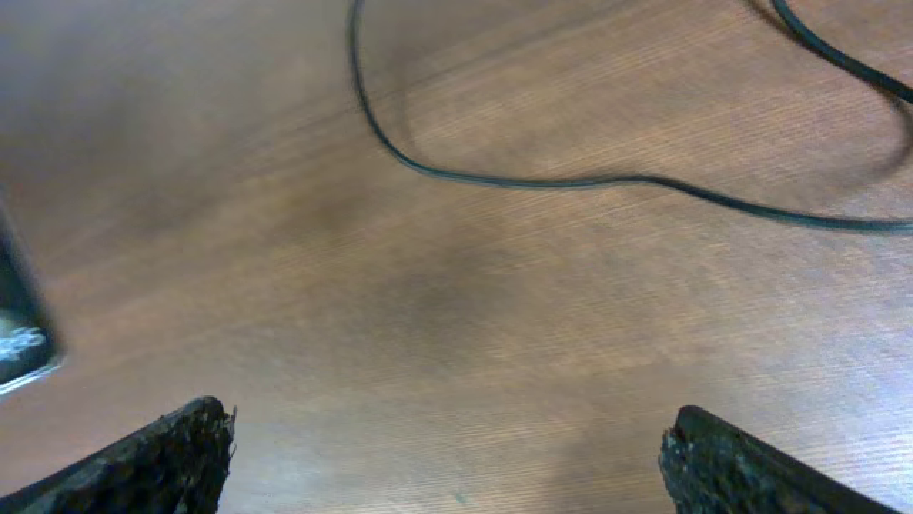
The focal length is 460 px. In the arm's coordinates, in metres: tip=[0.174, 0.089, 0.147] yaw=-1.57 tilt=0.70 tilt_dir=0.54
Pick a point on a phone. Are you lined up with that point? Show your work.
Phone: pixel (22, 336)
Spot straight below the gripper: (576, 368)
Gap right in the image ≈ -0.176 m
Gap up in the image ≈ 0.015 m
Image right, in the arm's axes = (cos(yaw), sin(yaw)) = (cos(-1.57), sin(-1.57)) = (0.001, -1.000)
Image up, in the arm's axes = (-sin(yaw), cos(yaw)) = (1.000, 0.001)
Move = gap right · image right + gap up · image up = -0.176 · (0.001, -1.000) + 0.015 · (1.000, 0.001) = (0.015, 0.176) m
Target = tip + move = (0.174, 0.089) + (0.015, 0.176) = (0.189, 0.265) m
Length of the move = √(0.015² + 0.176²) = 0.177 m
Lined up (within 0.02 m)? 0.177 ≥ 0.02, so no
